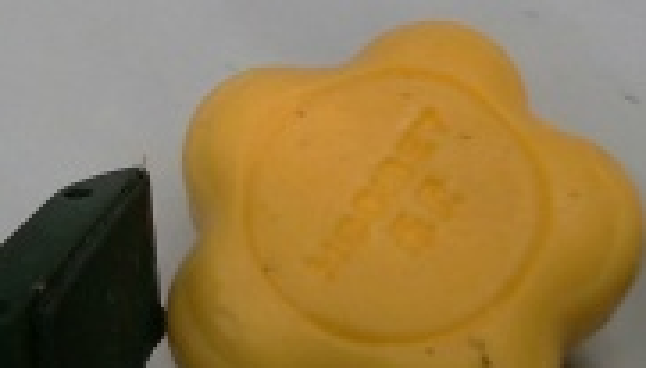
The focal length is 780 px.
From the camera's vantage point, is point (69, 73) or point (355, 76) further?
point (69, 73)

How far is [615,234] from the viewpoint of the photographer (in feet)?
0.31

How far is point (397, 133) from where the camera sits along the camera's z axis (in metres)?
0.10

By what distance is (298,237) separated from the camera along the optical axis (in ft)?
0.32

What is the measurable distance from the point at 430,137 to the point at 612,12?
7.0 cm

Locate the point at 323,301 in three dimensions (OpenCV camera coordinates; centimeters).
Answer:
(0.0, 1.4, 9.2)

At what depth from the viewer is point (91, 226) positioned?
7.8cm

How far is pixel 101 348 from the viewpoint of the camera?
7.7 cm

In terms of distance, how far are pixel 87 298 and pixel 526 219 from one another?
0.170 ft

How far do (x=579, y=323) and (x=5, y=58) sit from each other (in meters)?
0.12

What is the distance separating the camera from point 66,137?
0.15m

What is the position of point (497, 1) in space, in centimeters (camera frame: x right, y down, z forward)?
(3.5, -3.6, 15.3)

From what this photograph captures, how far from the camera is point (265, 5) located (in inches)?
6.23

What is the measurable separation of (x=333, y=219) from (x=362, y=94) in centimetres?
1.9

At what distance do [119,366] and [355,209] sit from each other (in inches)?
1.31

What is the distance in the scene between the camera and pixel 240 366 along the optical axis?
0.306 feet

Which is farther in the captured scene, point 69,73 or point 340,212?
point 69,73

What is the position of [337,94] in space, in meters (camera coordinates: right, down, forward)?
(0.002, -0.012, 0.106)

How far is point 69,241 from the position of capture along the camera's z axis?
0.08 metres
